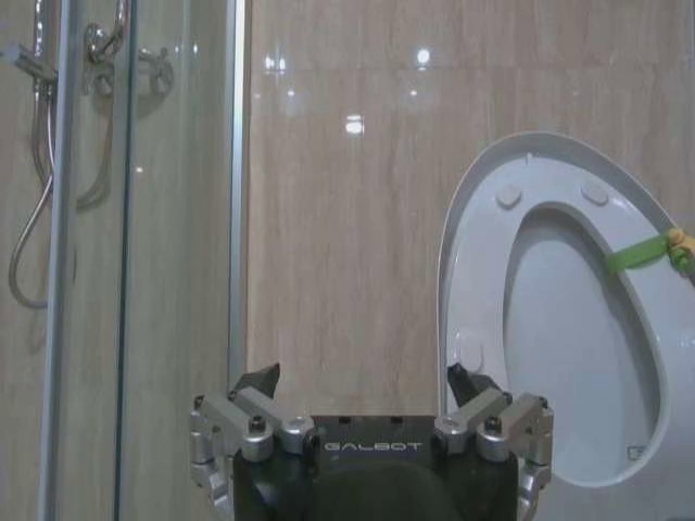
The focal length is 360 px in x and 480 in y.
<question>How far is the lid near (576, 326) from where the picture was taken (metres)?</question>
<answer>0.545 metres, roughly.</answer>
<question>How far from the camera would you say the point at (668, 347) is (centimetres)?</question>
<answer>It's roughly 46.7 centimetres from the lens.</answer>
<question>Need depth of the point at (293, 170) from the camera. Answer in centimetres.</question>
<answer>About 88.5 centimetres.</answer>
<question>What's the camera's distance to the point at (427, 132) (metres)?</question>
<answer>0.872 metres from the camera.</answer>
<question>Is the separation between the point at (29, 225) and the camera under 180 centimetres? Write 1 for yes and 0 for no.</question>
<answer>1</answer>
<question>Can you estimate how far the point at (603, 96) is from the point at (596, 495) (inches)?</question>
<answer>About 29.2 inches.</answer>
